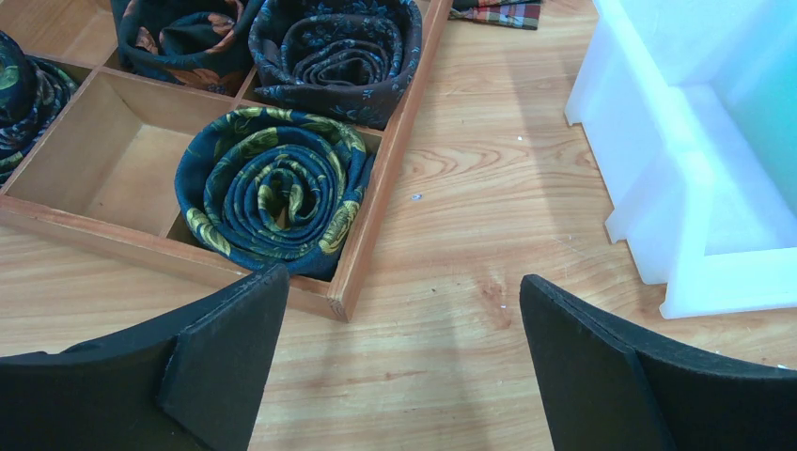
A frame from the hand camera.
Q: Give me the side offset to the white bin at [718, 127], measured from the fingertips. I need it in centimetres. Return JSON. Use signs: + is right.
A: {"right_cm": 20.4}
Q: Along the viewing direction, how far away is the white bin? I need it in centimetres. Return JSON.
A: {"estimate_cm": 26.4}
Q: Is the wooden tray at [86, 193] located at the right of the gripper, in this picture? Return JSON.
A: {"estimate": false}
Q: I need the approach-axis distance from the fingertips to the wooden tray. I need it in centimetres. Return JSON.
A: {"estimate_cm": 7.9}
